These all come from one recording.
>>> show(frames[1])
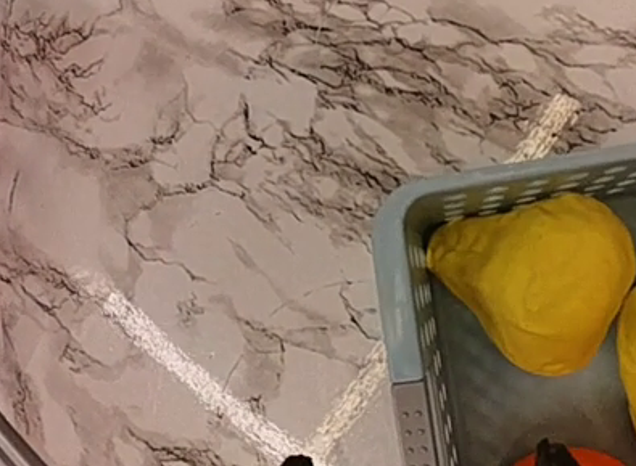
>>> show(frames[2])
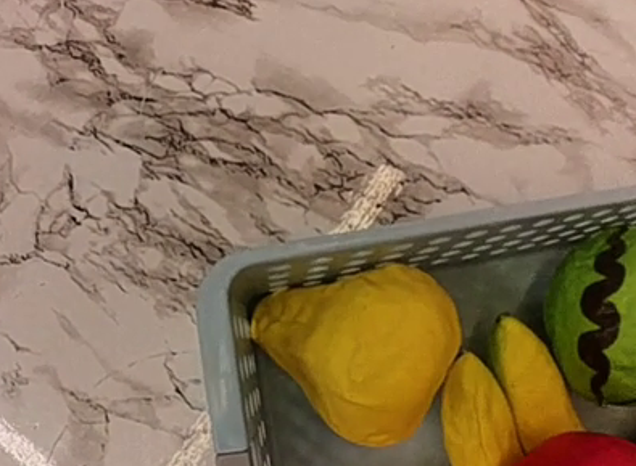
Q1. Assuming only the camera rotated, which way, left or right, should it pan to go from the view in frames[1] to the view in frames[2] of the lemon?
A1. Right

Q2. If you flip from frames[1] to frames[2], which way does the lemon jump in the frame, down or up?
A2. Down

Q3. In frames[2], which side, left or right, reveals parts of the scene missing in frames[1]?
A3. Right

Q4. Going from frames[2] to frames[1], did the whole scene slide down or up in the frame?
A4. Up

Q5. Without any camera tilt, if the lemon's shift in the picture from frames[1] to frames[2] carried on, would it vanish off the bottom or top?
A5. Bottom

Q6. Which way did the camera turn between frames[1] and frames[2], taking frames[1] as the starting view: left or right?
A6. Right

